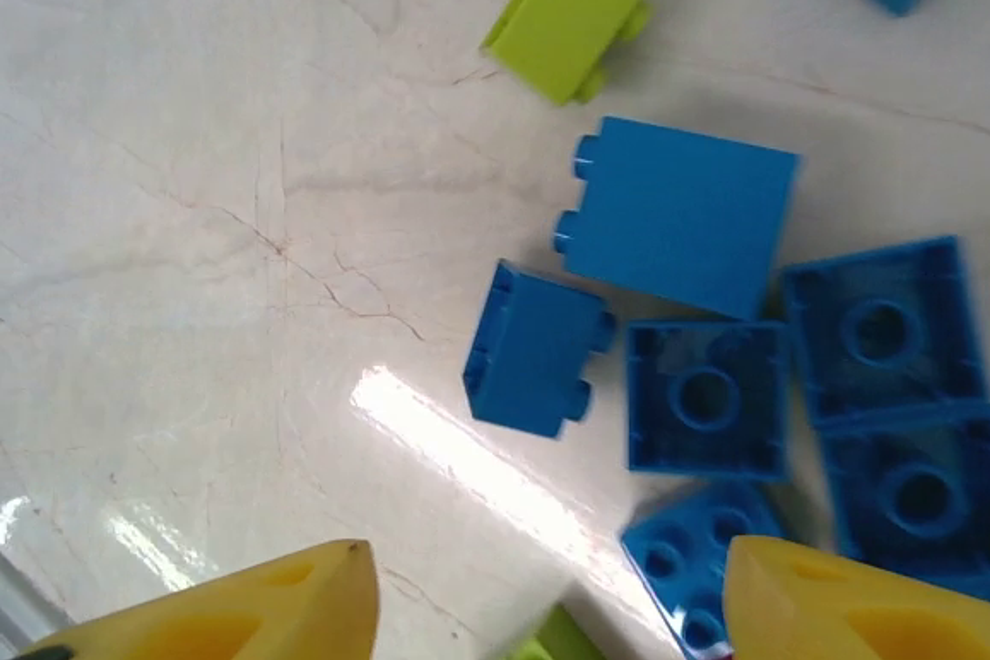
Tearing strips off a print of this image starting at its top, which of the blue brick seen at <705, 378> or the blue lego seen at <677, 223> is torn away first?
the blue lego
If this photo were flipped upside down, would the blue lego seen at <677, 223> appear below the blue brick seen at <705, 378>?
yes
